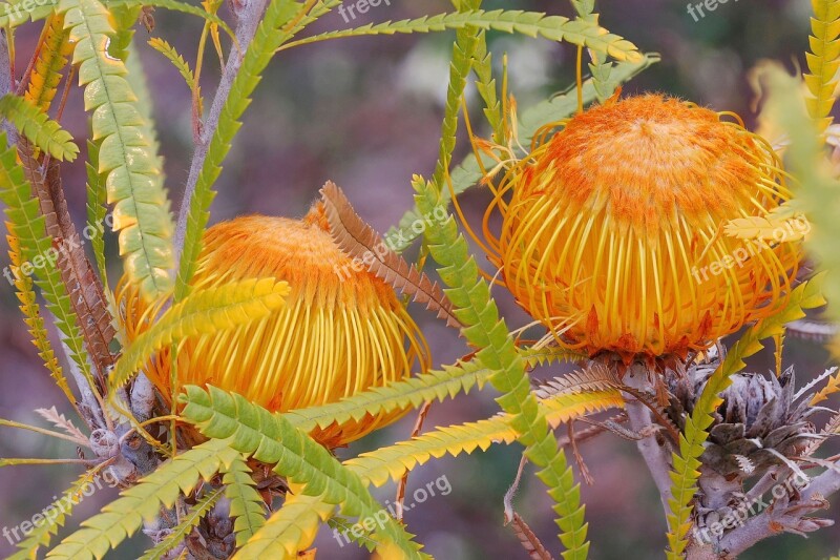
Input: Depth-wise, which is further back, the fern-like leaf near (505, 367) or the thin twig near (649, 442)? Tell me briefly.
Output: Looks like the thin twig.
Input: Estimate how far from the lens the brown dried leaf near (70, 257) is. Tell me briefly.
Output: Somewhere near 383 mm.
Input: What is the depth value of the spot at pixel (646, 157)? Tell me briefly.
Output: Around 374 mm.
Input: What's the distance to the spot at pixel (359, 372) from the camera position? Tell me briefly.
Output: Maybe 389 mm.
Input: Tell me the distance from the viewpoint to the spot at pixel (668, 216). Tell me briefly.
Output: About 370 mm.
